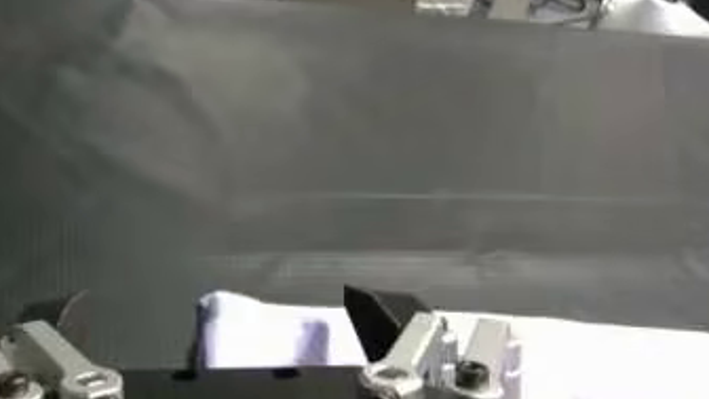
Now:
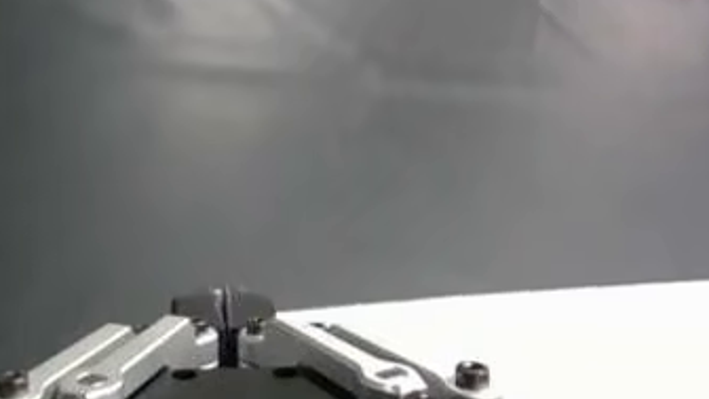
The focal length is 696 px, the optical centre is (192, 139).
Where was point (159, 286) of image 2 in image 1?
out of view
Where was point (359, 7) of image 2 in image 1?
[455, 125]
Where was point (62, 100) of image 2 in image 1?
[95, 320]
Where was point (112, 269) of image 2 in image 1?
out of view
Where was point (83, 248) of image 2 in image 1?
out of view
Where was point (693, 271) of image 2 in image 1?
out of view
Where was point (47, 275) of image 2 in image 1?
out of view
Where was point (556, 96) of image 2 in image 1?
out of view
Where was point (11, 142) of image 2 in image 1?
out of view
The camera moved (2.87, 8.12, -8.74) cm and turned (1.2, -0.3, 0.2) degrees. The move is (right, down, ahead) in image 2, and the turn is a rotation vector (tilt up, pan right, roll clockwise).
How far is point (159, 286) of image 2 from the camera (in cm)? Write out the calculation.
Same point in image 1: out of view, so can't triangulate
Depth ≈ 23.6 cm
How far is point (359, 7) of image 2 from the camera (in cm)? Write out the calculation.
Same point in image 1: (455, 125)
Lens distortion: small
Without the rotation = (455, 125) rotated by (-1.2, 0.3, -0.2) degrees = (459, 139)
Shift in y = 139 - 7 = 132 px
Pixels from centre = 139 - 139 = 0 px
Depth = (focal length * move down - pixels from centre * move ahead) / shift = (696 * 8.12 - 0 * (-8.74)) / 132 = (5651.52 - 0) / 132 = 5651.52 / 132 = 42.8 cm
